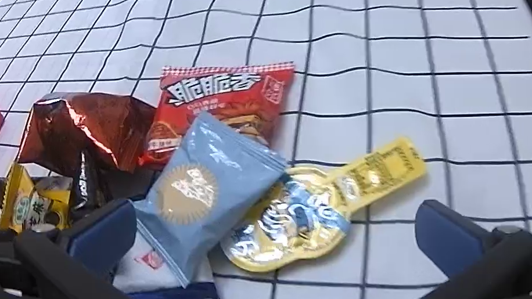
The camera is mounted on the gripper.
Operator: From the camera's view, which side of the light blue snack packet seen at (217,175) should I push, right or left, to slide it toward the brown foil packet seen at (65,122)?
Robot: right
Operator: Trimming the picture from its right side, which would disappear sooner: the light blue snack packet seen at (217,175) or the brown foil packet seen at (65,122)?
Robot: the light blue snack packet
